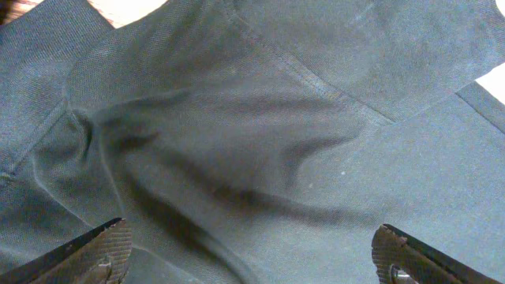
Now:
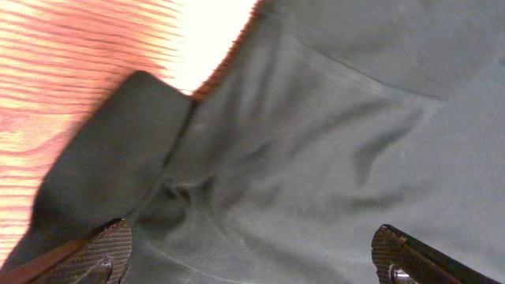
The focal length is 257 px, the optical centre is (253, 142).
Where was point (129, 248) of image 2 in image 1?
on the gripper
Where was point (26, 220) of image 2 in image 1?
hidden
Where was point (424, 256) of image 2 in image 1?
on the gripper
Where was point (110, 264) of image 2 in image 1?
on the gripper
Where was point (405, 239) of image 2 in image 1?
on the gripper
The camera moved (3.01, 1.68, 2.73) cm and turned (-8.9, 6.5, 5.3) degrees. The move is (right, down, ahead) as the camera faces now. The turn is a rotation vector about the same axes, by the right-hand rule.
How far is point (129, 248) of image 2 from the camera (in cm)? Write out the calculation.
Match in image 1: it moves with the camera, so can't triangulate
Depth ≈ 9.6 cm
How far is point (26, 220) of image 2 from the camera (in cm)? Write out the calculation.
Match in image 1: hidden, so can't triangulate
Depth ≈ 16.4 cm
